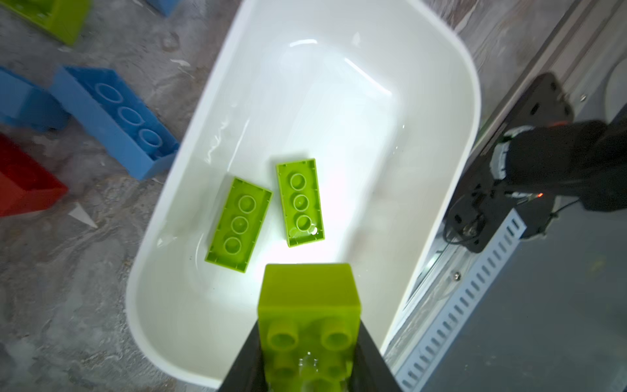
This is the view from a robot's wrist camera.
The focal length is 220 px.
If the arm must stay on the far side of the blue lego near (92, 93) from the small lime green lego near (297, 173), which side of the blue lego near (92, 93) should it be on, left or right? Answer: left
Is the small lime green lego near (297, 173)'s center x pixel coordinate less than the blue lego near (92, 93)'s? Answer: no
